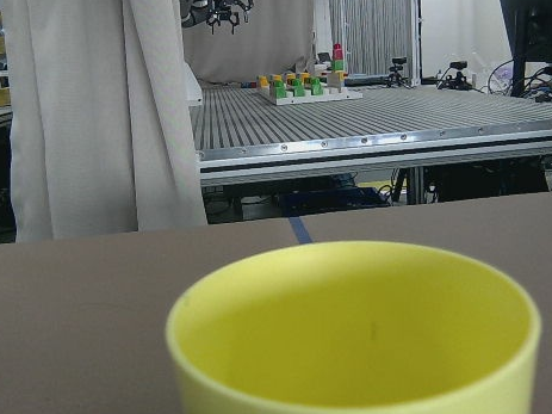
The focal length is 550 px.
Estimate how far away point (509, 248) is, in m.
0.381
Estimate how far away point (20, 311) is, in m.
0.338
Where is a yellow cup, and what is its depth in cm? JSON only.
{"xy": [327, 339], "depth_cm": 15.5}
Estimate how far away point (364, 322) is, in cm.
15.4
